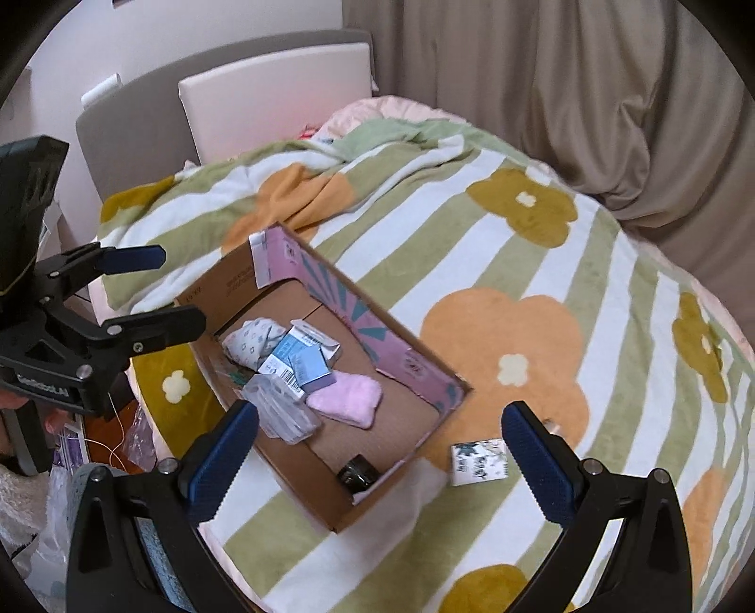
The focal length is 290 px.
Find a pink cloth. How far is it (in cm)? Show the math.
Pixel: (347, 401)
Opposite edges: (336, 420), (352, 374)
Size in the image = √((352 - 336)² + (420 - 374)²) = 49 px
Real size ≈ 5.3 cm
Depth = focal length · real size / size in the image = 290 · 5.3 / 49 = 31.4 cm
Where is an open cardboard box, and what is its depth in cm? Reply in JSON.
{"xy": [302, 476], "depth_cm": 21.8}
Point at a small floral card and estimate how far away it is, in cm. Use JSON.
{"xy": [477, 462], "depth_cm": 27.2}
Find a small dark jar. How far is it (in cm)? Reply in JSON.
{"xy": [356, 471], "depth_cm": 26.3}
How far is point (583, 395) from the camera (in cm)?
31.2
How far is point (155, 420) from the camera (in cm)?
30.3
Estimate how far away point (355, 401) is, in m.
0.291
